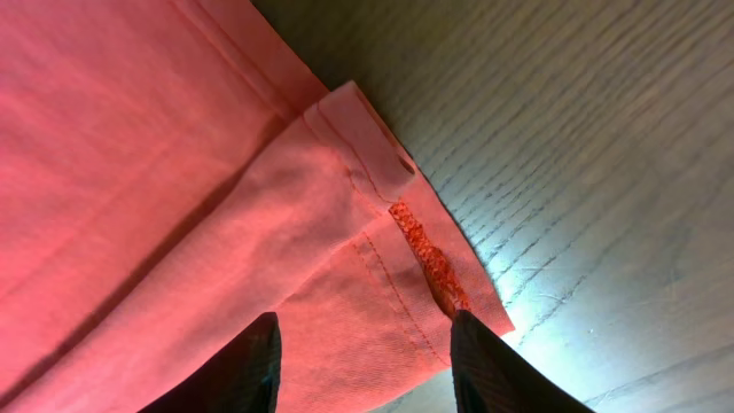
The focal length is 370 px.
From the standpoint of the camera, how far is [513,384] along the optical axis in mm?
60

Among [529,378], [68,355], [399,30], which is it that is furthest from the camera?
[68,355]

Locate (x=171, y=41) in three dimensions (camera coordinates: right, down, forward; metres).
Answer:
(-0.062, -0.053, 0.120)

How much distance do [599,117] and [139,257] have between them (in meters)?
0.18

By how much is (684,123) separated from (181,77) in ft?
0.55

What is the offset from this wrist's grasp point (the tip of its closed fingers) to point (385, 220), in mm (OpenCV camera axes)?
(8, -29, 43)

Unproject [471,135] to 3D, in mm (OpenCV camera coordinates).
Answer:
(37, -24, 127)

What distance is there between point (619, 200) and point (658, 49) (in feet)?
0.17

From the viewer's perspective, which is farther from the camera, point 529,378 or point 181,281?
point 181,281

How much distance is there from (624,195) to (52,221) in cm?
21.7

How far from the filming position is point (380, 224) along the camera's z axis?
139mm

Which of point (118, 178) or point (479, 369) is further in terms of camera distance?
point (118, 178)

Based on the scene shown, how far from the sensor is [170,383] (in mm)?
171

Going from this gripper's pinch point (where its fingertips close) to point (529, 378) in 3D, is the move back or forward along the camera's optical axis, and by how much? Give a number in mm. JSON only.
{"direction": "back", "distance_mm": 33}

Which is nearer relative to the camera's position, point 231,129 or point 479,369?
point 479,369

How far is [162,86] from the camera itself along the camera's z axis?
125 millimetres

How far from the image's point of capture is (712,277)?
0.472ft

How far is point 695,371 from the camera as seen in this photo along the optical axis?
0.528ft

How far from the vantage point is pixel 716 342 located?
0.15 meters

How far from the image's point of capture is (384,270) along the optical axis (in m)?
0.15

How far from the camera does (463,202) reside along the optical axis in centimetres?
13.6

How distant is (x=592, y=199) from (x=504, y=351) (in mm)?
89

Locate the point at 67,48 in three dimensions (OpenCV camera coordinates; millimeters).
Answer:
(-98, -51, 121)

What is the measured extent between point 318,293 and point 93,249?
0.09 metres

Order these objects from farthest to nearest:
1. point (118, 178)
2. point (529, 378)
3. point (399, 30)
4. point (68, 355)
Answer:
point (68, 355) → point (118, 178) → point (399, 30) → point (529, 378)

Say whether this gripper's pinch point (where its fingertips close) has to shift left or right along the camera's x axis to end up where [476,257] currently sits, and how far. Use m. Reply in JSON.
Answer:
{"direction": "right", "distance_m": 0.042}

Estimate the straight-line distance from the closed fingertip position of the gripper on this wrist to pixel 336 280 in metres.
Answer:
0.06
